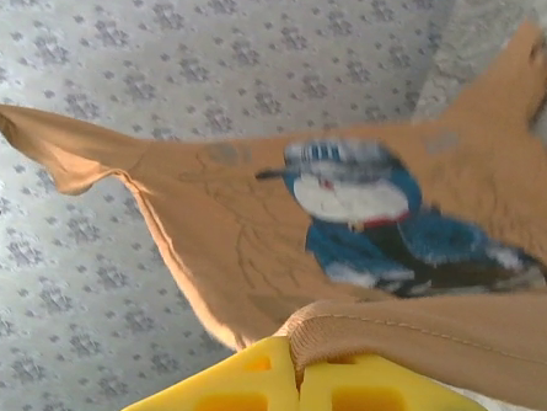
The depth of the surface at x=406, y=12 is 32.4in.
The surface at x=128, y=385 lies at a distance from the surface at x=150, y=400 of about 31.4in.
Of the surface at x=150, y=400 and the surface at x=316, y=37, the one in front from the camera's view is the surface at x=150, y=400.
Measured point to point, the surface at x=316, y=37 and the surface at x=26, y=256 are 22.1in apart.
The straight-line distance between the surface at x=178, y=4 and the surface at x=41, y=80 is 8.9in.
